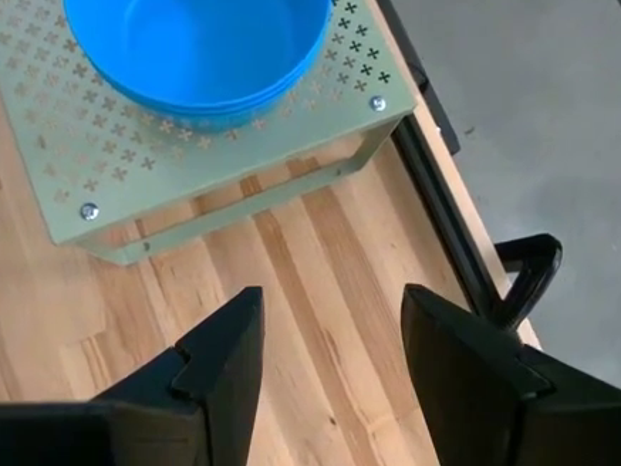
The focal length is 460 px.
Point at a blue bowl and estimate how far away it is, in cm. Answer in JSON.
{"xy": [198, 37], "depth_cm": 24.6}
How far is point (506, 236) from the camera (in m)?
1.297
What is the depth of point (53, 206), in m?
0.240
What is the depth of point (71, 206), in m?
0.241
